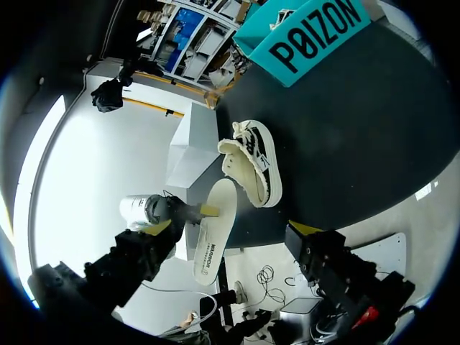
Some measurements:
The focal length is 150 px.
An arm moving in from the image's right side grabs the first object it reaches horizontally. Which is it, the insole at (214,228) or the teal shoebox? the teal shoebox
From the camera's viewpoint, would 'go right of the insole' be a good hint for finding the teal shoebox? yes
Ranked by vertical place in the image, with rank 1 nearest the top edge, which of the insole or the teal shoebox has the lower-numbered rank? the teal shoebox
